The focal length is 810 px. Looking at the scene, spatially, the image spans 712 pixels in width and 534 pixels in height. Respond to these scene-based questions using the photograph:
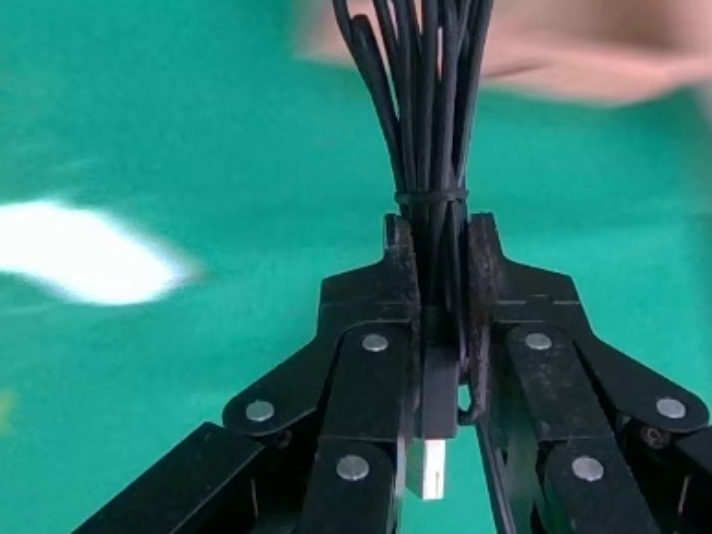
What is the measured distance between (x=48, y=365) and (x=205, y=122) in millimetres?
96

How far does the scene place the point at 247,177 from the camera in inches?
11.30

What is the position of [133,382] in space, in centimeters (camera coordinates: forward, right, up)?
(26.4, -7.2, -3.7)

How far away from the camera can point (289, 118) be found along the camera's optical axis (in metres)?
0.295

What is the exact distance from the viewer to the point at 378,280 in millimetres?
129

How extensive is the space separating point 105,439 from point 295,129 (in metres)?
0.125

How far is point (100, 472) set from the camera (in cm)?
25.7

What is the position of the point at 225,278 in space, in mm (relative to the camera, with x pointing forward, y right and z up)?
(279, -45, -4)

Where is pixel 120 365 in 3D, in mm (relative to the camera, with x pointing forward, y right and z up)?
(263, -76, -31)

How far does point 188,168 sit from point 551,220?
15.2cm

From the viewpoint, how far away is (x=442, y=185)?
0.142 m

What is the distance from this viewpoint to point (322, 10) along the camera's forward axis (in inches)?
12.04

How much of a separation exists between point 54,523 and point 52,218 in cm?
9.5

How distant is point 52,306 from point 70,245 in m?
0.020

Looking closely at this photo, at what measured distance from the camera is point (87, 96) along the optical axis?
27.1cm

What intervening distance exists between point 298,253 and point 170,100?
7.0 centimetres

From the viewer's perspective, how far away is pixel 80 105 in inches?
10.61

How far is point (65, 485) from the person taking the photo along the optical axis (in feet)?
0.830
